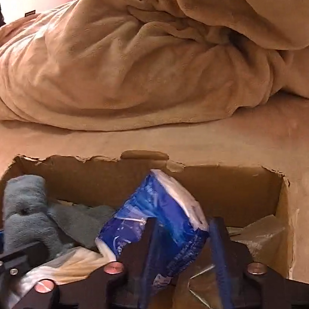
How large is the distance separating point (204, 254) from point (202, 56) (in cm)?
24.3

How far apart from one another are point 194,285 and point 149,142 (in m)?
0.207

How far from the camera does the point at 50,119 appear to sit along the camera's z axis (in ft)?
1.259

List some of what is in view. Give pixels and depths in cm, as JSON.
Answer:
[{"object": "tissue pack", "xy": [180, 230], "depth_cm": 11.5}]

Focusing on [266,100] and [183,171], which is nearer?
[183,171]

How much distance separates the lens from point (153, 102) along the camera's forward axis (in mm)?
306

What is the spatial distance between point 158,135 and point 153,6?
180mm

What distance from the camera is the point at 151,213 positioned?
13.3 cm

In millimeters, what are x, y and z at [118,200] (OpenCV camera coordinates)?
(-33, 40, 202)

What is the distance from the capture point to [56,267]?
135mm

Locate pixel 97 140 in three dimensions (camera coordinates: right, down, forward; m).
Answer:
(-0.082, -0.020, 0.331)

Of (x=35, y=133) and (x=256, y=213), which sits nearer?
(x=256, y=213)

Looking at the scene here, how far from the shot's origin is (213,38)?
0.273m

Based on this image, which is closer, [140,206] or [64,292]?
[64,292]

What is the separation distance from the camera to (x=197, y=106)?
0.959 feet

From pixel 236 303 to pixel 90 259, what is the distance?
0.117 meters

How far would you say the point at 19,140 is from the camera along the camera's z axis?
426 mm

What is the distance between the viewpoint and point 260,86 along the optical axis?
0.832 feet
